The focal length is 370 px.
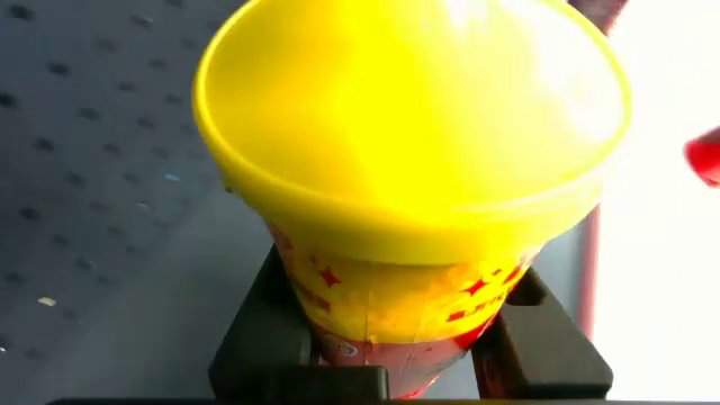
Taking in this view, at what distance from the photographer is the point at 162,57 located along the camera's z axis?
0.232 meters

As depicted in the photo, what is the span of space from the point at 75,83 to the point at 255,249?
0.145 metres

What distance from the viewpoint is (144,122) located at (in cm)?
23.6

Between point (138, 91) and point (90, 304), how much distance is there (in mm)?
141

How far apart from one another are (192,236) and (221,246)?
0.081ft

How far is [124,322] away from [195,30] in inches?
7.83

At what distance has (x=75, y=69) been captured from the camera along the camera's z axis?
18.6 centimetres

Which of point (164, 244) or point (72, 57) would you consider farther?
point (164, 244)

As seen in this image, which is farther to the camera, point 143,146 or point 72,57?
point 143,146

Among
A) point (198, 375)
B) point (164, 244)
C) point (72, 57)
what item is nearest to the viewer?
point (72, 57)

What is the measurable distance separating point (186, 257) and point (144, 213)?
0.042m

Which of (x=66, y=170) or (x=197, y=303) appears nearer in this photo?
(x=66, y=170)

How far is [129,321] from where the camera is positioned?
0.793 feet

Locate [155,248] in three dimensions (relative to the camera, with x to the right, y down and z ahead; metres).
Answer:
(-0.150, 0.029, 0.274)

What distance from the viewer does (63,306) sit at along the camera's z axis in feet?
0.739

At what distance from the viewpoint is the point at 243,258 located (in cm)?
27.2

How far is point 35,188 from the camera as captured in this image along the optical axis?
18.9 cm

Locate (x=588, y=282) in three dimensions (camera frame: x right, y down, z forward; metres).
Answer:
(0.169, 0.054, 0.270)

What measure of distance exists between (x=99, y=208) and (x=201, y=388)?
127mm

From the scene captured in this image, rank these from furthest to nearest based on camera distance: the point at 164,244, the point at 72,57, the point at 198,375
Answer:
1. the point at 164,244
2. the point at 198,375
3. the point at 72,57

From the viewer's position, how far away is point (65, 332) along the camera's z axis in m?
0.230

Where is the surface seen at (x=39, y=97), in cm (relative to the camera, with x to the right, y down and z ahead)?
(-15.2, -5.3, 17.6)

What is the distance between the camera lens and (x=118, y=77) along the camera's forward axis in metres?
0.209
